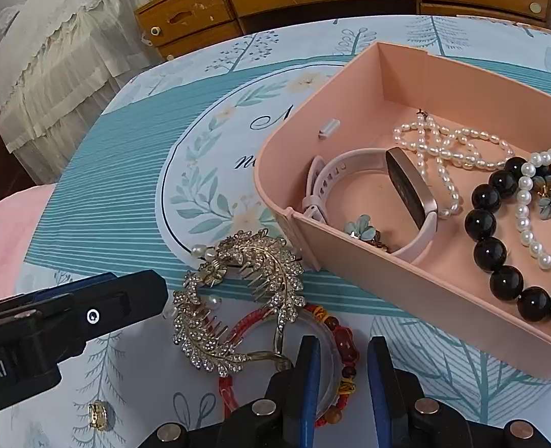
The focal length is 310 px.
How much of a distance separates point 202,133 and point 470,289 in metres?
0.224

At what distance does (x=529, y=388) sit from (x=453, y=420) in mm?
67

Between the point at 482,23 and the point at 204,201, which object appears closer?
the point at 204,201

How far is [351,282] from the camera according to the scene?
13.5cm

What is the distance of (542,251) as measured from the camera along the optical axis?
0.332 feet

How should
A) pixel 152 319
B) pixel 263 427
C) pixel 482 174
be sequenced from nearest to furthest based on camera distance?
pixel 263 427, pixel 482 174, pixel 152 319

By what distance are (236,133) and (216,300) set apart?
13.2 cm

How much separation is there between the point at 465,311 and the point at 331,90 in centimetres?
12.3

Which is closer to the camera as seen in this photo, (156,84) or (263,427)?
(263,427)

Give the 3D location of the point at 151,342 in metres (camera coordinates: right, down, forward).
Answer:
(-0.074, 0.064, 0.160)

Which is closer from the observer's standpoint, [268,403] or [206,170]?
[268,403]

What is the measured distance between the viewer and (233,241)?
0.161m

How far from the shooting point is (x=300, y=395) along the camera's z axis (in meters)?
0.077

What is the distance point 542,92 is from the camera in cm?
10.6

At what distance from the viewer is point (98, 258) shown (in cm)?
22.0

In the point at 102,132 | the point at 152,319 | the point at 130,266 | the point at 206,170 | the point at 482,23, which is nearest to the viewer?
the point at 152,319

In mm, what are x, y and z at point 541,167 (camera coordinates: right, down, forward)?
(130, -36, 114)

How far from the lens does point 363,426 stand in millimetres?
102

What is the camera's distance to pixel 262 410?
7.2cm

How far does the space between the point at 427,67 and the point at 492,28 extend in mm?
208

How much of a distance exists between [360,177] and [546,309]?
0.377 ft

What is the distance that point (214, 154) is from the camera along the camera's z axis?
0.226 meters

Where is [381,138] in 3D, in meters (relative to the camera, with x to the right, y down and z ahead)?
(0.062, -0.054, 0.177)
